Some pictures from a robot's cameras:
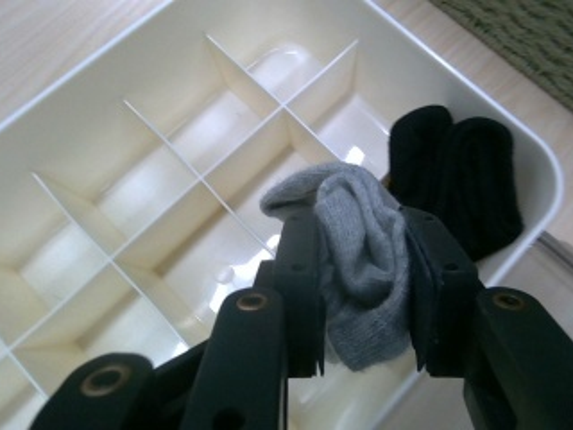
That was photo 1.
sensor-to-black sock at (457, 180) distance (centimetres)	17.1
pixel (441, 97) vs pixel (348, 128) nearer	pixel (441, 97)
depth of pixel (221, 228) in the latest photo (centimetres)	23.9
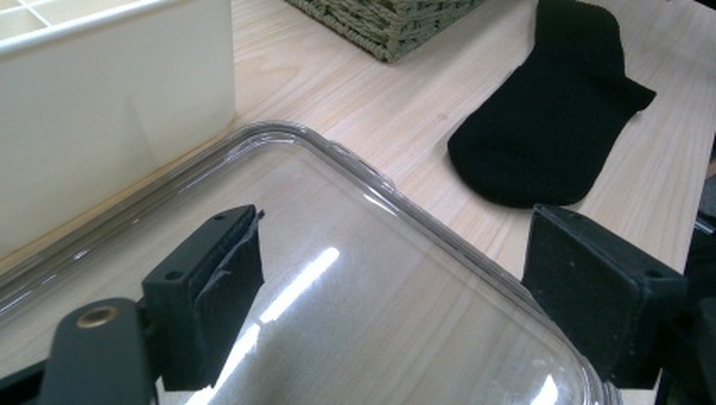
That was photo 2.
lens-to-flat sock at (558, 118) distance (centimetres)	23.1
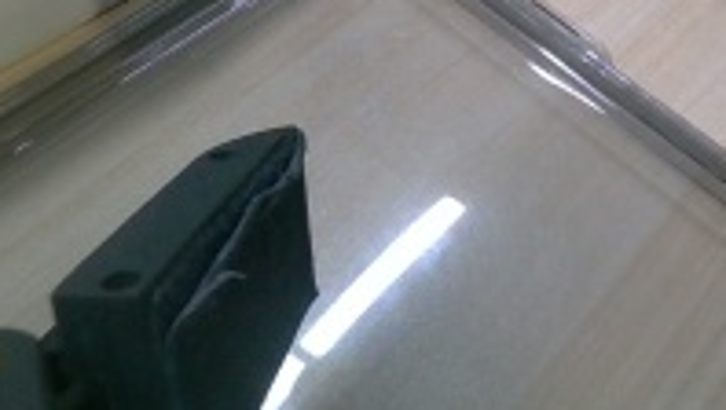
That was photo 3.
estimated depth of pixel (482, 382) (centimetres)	14.4
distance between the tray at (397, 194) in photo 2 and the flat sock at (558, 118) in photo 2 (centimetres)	12.8
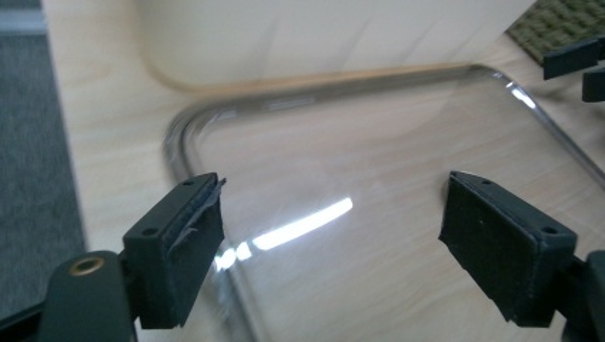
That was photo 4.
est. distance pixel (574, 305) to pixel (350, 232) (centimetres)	9.5
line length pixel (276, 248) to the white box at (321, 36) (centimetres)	11.5
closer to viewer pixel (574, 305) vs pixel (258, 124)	pixel (574, 305)
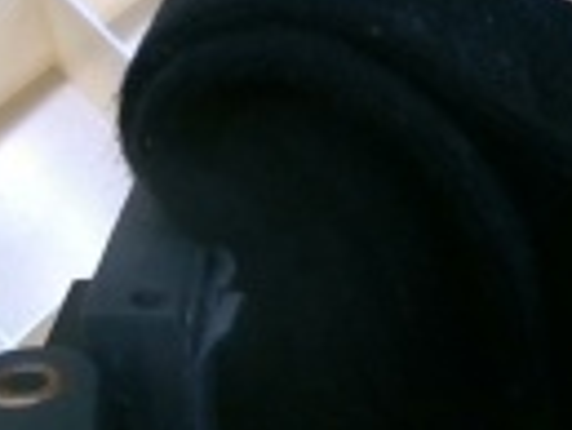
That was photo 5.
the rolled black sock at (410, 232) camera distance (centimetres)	8.0
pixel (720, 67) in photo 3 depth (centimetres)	17.8
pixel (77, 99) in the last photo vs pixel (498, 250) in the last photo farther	pixel (77, 99) in the last photo
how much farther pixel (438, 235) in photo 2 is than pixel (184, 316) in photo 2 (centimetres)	10.9
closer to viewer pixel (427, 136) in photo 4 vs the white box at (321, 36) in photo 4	white box at (321, 36) in photo 4
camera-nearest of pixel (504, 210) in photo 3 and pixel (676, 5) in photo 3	pixel (504, 210) in photo 3
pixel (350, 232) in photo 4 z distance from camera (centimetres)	15.1
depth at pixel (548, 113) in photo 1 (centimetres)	24.5
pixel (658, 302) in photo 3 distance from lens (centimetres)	15.1
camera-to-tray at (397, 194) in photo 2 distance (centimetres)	18.1
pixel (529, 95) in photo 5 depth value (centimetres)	8.0
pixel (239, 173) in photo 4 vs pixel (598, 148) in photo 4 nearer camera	pixel (239, 173) in photo 4
